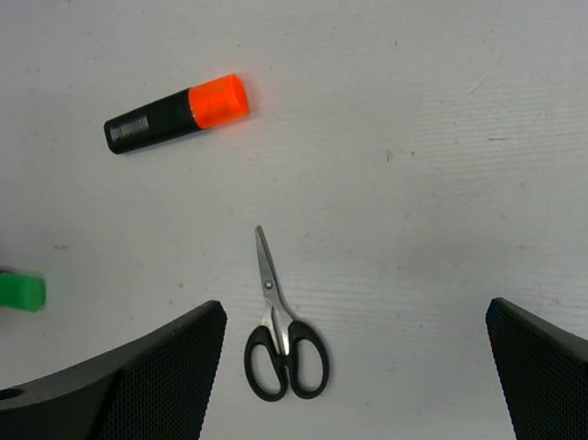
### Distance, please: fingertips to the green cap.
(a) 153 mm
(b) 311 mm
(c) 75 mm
b

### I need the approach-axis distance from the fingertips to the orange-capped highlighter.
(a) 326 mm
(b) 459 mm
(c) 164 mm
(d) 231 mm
c

